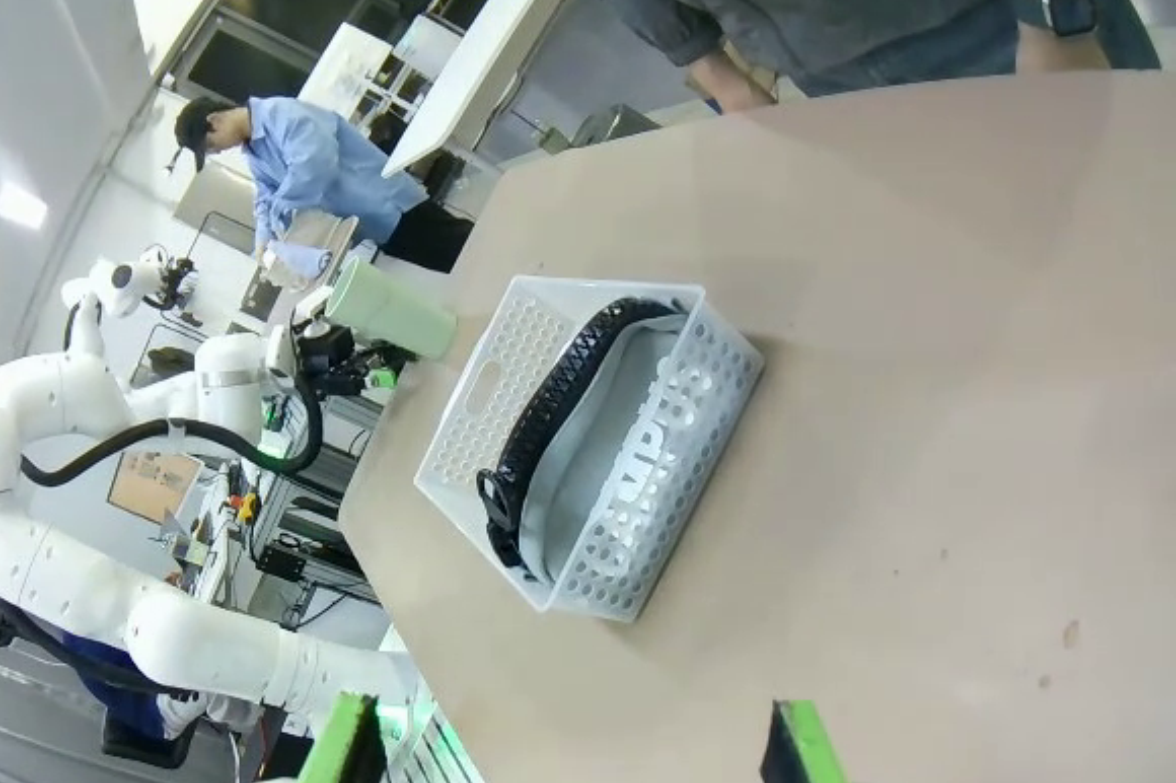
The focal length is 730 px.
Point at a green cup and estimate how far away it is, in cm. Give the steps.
Location: (376, 305)
Opposite edges: (381, 340), (405, 286)
Span in the image = √((405 − 381)² + (340 − 286)²) = 59 px
Real span ≈ 7.6 cm
Distance = focal length × real span ÷ span in the image = 730 × 7.6 ÷ 59 = 94.0 cm
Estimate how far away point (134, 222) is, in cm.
457.7
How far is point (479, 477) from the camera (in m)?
0.454
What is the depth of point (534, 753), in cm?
49.8
